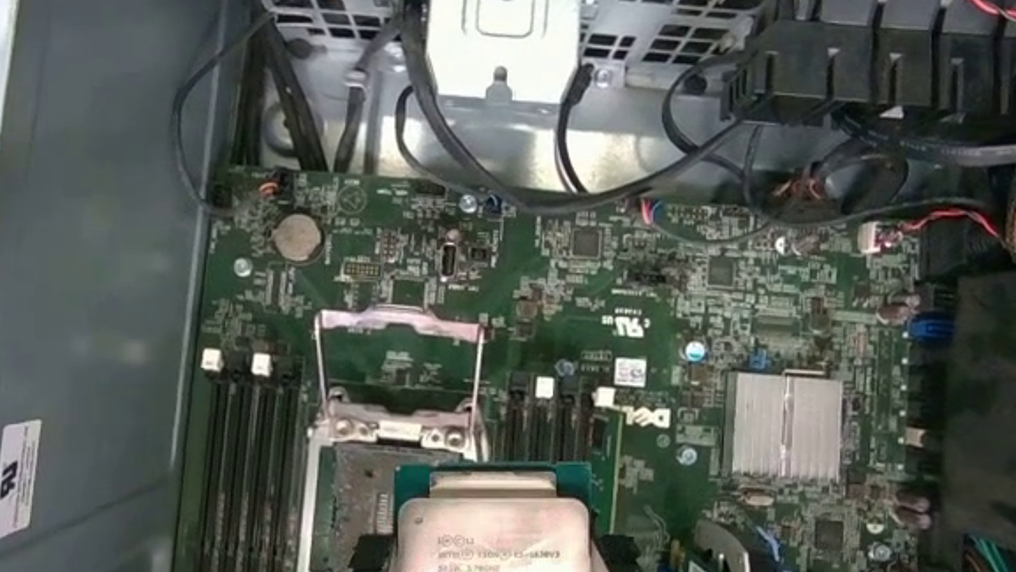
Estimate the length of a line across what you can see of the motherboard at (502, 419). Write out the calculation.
Real span ≈ 30.1 cm
Edge pixels: (190, 398), (903, 446)
Span in pixels = √((903 − 190)² + (446 − 398)²) = 715 px
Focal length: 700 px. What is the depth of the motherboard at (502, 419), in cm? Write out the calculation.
Depth = focal length × real span / span in pixels = 700 × 30.1 / 715 = 29.5 cm
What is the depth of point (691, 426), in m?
0.29
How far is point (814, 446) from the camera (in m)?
0.28
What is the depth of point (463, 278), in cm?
29.9
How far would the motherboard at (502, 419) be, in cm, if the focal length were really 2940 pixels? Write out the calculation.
Depth = focal length × real span / span in pixels = 2940 × 30.1 / 715 = 123.8 cm
